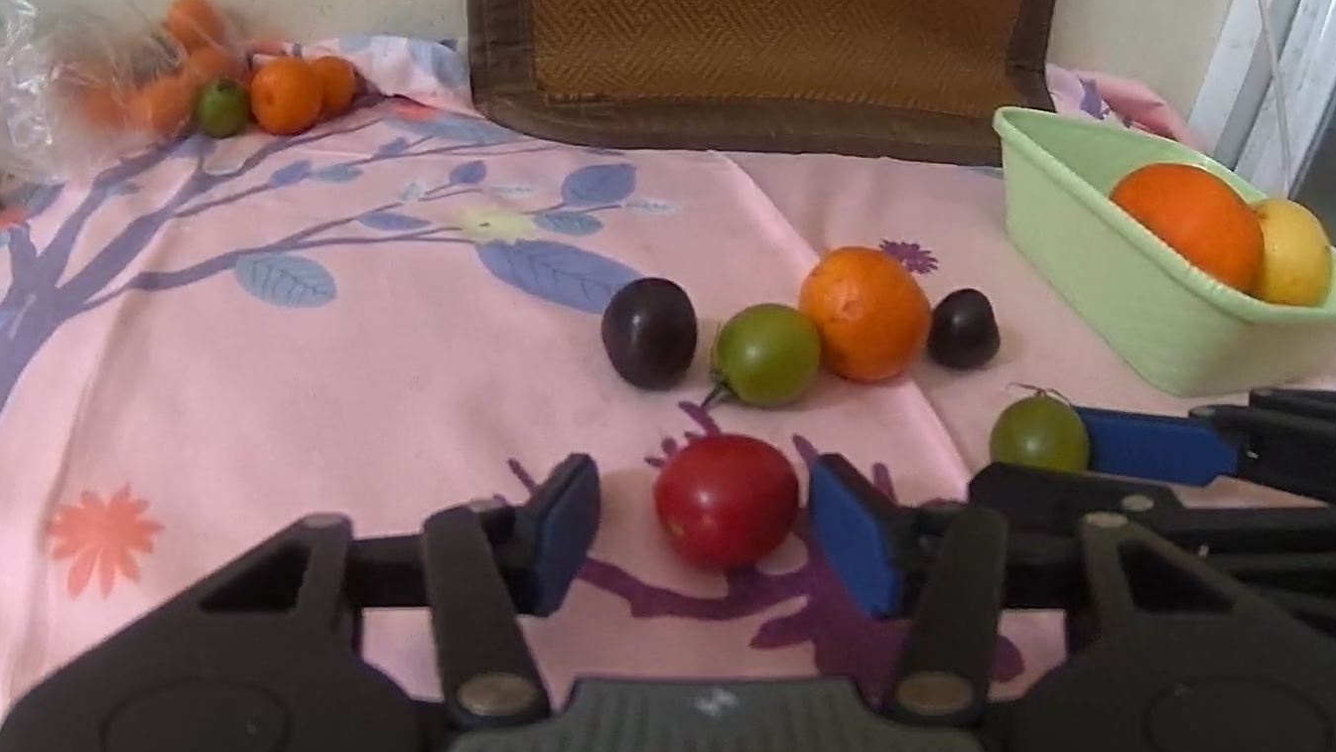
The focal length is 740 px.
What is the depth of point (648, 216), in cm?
28.4
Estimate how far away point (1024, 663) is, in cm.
14.1
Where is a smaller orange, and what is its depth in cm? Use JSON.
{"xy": [287, 90], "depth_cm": 29.9}
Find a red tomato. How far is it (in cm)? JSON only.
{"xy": [728, 494], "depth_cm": 14.7}
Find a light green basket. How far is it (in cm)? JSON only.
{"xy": [1196, 337], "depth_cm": 21.8}
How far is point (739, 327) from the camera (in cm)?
19.6
